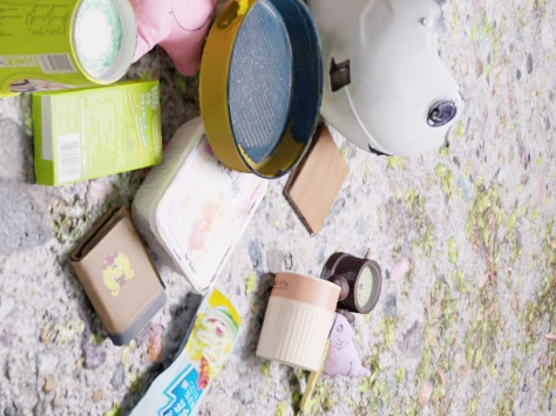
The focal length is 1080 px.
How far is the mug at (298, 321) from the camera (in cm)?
132.6
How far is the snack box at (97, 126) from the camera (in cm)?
102.0
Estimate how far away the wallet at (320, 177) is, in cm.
138.5
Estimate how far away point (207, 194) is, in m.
1.098
